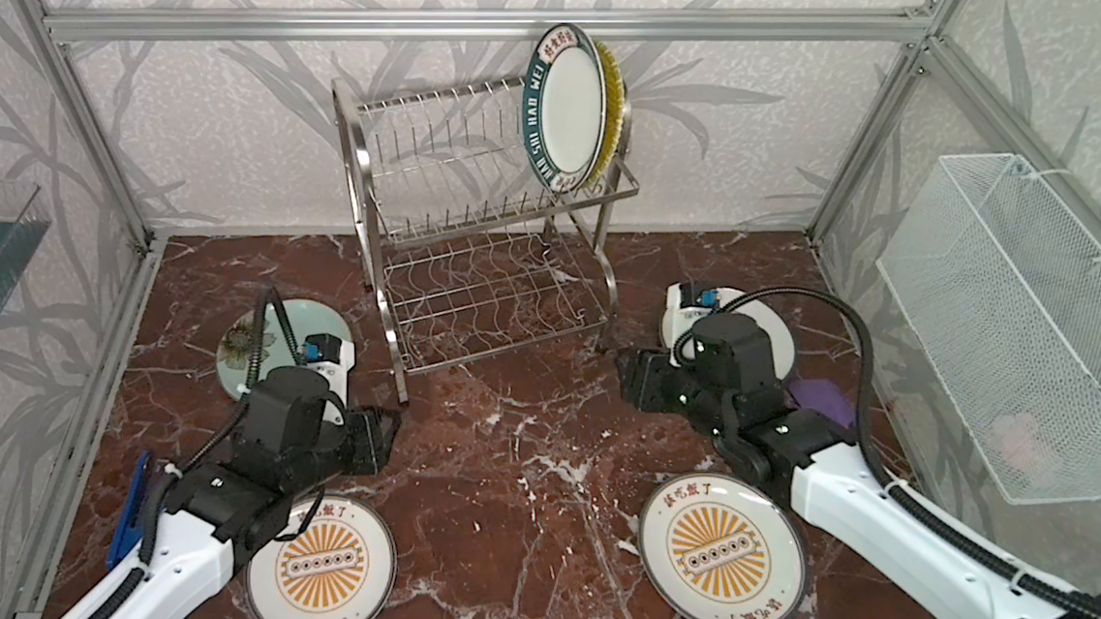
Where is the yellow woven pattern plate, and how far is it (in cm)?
(619, 122), 80.8 cm
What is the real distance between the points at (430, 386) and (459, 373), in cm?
4.9
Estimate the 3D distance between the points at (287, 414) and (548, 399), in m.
0.52
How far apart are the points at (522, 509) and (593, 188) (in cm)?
42.0
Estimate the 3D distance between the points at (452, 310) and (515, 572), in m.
0.38
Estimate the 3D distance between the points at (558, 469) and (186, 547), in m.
0.55
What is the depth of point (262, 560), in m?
0.87
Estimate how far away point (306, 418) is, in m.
0.62
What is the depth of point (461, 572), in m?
0.87
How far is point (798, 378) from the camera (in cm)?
104.8
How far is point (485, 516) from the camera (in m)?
0.92
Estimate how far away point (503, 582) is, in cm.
86.4
